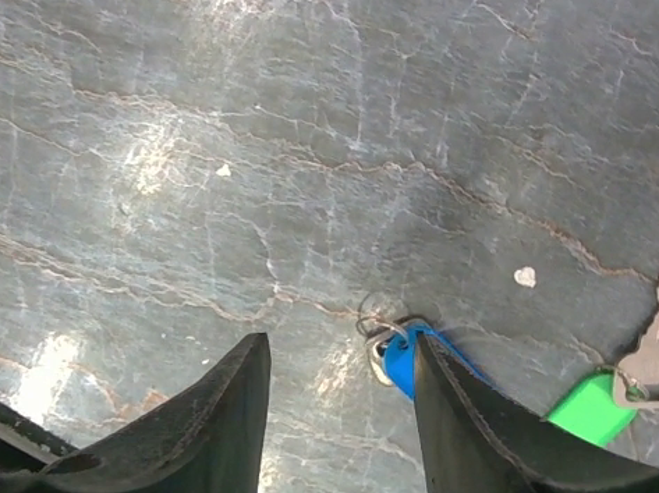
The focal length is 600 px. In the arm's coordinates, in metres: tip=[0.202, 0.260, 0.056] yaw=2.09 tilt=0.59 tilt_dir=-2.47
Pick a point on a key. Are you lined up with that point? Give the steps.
Key: at (652, 369)
Spot straight below the gripper: (356, 290)
Offset right in the picture ≈ 0.094 m
Offset up in the picture ≈ -0.024 m
Picture right, in the arm's axes = (cos(yaw), sin(yaw)) = (cos(2.09), sin(2.09)) = (-0.496, 0.868)
Picture up, in the arm's axes = (-sin(yaw), cos(yaw)) = (-0.868, -0.496)
Move = offset right × picture right + offset up × picture up = 0.094 × (-0.496, 0.868) + (-0.024) × (-0.868, -0.496) = (-0.026, 0.093) m
Goal = tip + move = (0.202, 0.260) + (-0.026, 0.093) = (0.176, 0.353) m
Distance to move = √((-0.026)² + 0.093²) = 0.097 m
Lined up (within 0.02 m)? 0.097 ≥ 0.02, so no
